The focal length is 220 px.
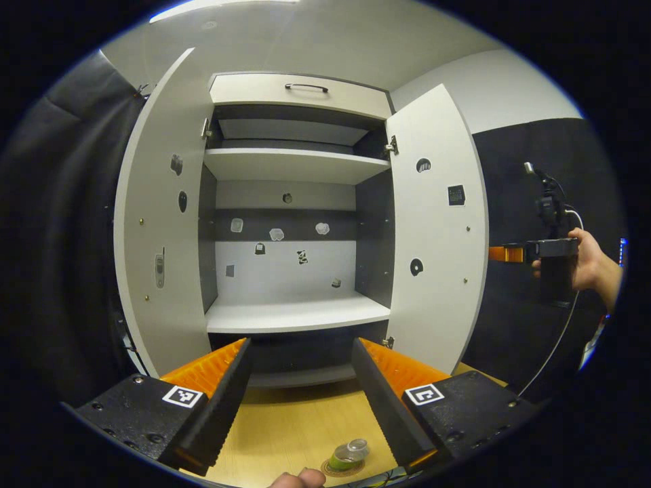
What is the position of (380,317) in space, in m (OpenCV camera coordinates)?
(0.141, 0.208, 0.507)

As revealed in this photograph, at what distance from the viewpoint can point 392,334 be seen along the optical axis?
0.491 meters

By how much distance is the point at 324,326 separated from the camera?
0.467 metres

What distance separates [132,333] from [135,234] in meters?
0.120

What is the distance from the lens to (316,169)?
57.9 centimetres

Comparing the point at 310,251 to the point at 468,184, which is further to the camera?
the point at 310,251

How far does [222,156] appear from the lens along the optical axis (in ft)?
1.396

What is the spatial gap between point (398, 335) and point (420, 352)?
0.093 meters

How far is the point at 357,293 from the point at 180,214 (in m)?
0.607

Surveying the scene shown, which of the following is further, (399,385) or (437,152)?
(437,152)

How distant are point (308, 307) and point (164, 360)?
0.439 metres

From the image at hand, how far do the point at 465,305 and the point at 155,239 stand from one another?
1.540 ft

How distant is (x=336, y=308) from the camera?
572mm

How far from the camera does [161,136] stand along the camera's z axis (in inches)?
7.09

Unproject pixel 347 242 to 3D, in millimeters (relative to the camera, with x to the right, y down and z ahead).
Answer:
(79, -4, 773)

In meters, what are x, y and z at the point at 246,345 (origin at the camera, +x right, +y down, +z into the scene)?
(-0.054, 0.081, 0.129)

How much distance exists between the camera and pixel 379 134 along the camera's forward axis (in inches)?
21.83

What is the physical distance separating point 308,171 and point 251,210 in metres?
0.226

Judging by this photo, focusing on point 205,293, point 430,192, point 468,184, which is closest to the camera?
point 468,184

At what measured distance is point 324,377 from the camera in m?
0.484

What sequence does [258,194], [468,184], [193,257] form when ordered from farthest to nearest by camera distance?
[258,194]
[193,257]
[468,184]

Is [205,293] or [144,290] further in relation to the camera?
[205,293]

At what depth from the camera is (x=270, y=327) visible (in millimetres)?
434
